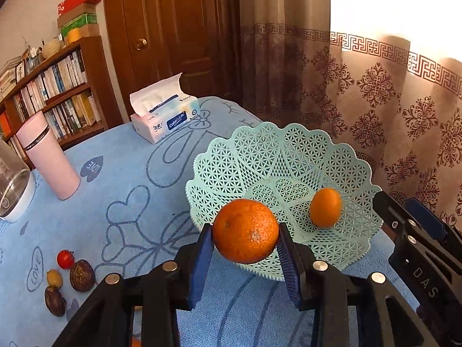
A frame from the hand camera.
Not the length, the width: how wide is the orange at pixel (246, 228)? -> 3.7 cm.
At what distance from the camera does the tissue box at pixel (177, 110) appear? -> 36.0 cm.
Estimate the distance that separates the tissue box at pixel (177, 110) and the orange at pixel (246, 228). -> 33.2 cm.
